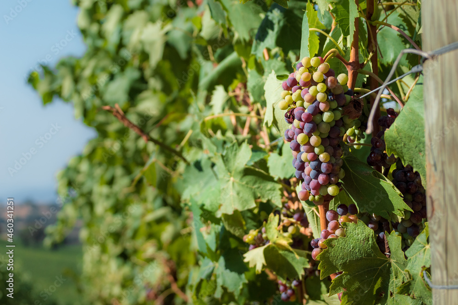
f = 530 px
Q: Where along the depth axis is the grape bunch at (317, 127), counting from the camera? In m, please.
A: 0.64 m
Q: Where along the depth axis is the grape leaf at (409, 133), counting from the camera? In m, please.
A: 0.61 m
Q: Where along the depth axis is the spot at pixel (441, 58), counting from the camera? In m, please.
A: 0.53 m
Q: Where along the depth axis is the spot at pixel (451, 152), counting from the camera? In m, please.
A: 0.52 m
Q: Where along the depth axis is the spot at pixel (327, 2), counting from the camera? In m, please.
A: 0.71 m
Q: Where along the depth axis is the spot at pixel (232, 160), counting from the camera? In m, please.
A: 0.94 m
